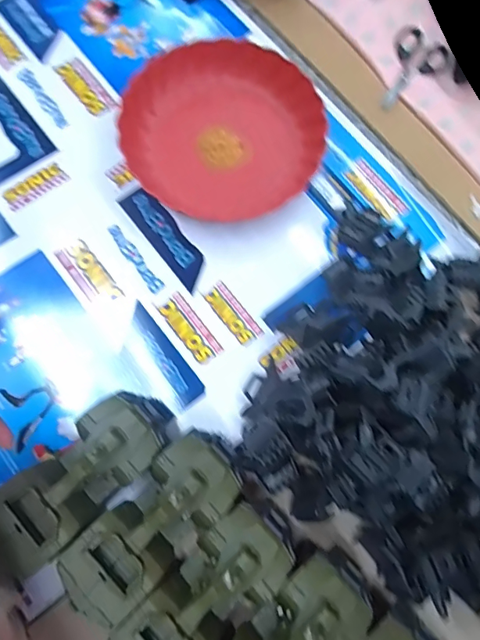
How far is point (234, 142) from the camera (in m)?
0.553
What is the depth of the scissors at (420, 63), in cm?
62.0
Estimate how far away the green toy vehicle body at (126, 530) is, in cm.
44.5
